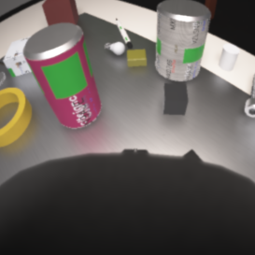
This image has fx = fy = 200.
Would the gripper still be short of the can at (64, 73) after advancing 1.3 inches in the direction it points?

yes

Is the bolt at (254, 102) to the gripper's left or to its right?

right

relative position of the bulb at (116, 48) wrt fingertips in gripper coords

1.4 inches to the left, 3.9 inches up and 8.6 inches forward

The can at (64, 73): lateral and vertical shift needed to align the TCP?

2.7 inches to the left and 2.2 inches up

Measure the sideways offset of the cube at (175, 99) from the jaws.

1.9 inches to the right

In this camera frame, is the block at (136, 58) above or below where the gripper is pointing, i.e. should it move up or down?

up

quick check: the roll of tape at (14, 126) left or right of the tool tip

left

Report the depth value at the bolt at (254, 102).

9.3 inches

